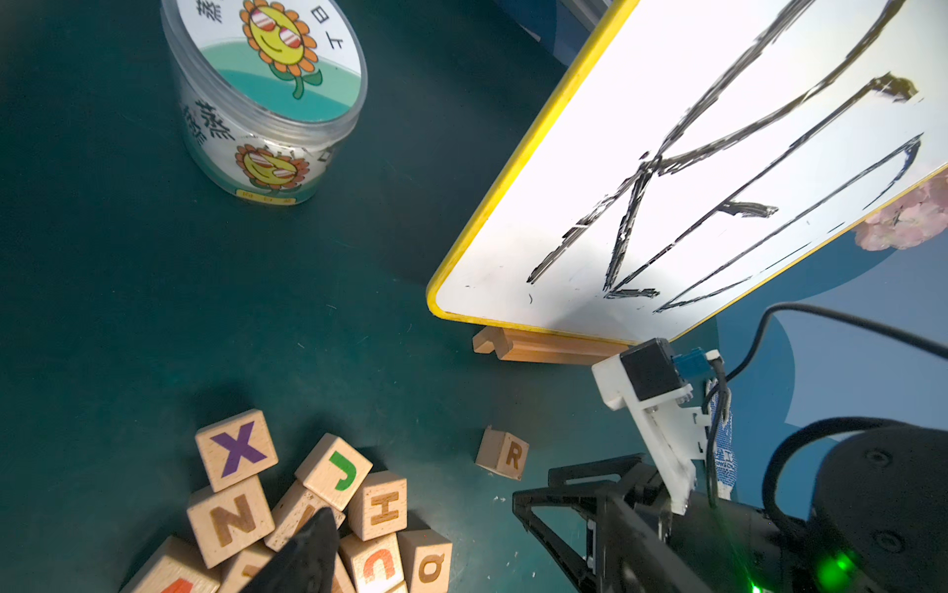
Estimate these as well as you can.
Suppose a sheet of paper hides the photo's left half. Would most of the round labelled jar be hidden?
yes
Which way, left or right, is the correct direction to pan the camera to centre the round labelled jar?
left
